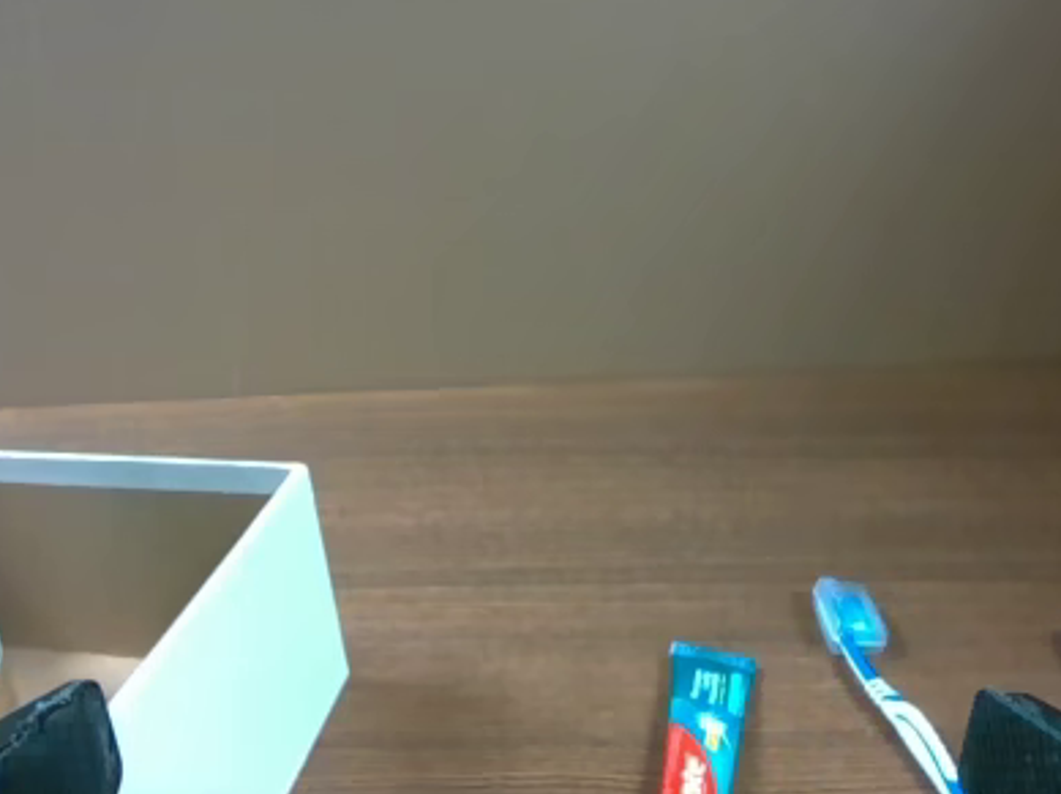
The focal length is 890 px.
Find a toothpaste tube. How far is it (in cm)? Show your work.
Position in the image: (713, 675)
Endpoints: (663, 770), (731, 778)
Apparent size = √((731 − 663)² + (778 − 770)²) = 68 px
Actual size ≈ 2.4 cm
Depth = focal length × actual size ÷ apparent size = 890 × 2.4 ÷ 68 = 31.4 cm
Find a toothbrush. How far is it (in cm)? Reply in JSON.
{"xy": [852, 623], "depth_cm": 37.3}
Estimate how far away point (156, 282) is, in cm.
59.4
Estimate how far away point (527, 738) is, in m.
0.337
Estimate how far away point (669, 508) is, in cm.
47.6
